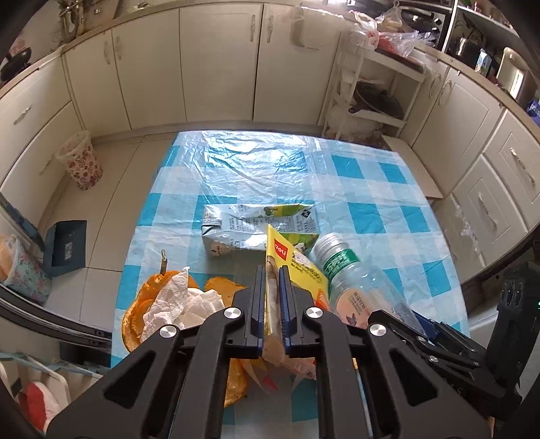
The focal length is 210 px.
Question: Relative to the camera, is the point at (316, 146) nearer than the point at (145, 138)?
Answer: Yep

Question: distance from camera to the point at (415, 288)? Reply in plain English.
Answer: From the viewpoint of this photo, the point at (415, 288) is 23.0 centimeters away.

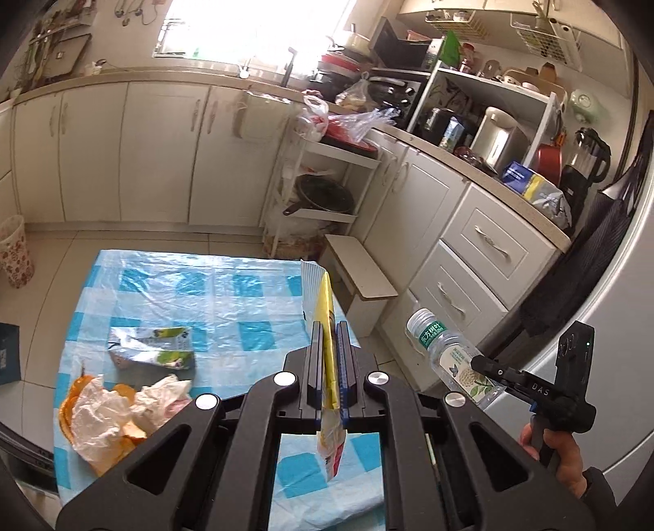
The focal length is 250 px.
Question: Relative to the camera, is the point at (147, 355) nearer than the point at (459, 150)?
Answer: Yep

Question: distance from camera to the point at (409, 179)? Reply in plain English.
Answer: From the viewpoint of this photo, the point at (409, 179) is 88.6 centimeters away.

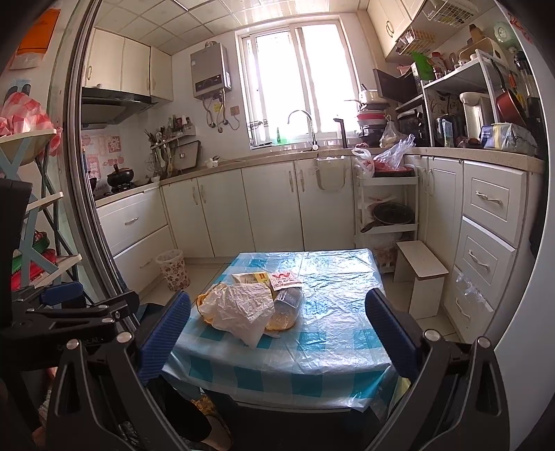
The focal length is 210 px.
Question: Relative to the camera, is the point at (185, 175) nearer than the point at (352, 259)?
Answer: Nope

Question: distance from camera to the point at (380, 166)? Reply in plain English.
Answer: From the viewpoint of this photo, the point at (380, 166) is 108.1 centimeters away.

